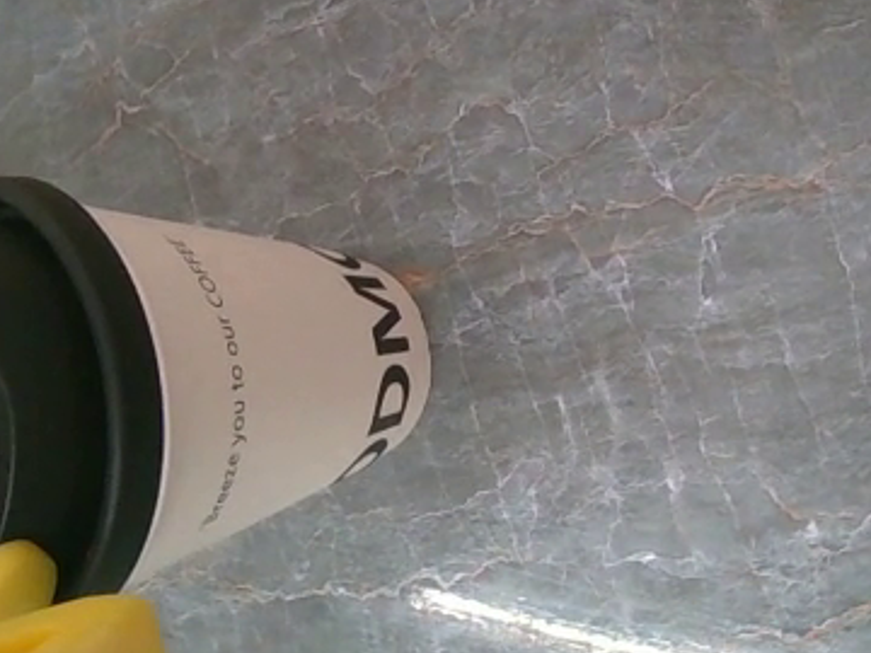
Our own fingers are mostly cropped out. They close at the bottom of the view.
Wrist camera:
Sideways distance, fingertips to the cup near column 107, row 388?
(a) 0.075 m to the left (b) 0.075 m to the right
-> a
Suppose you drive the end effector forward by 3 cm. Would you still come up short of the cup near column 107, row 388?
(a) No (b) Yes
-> b
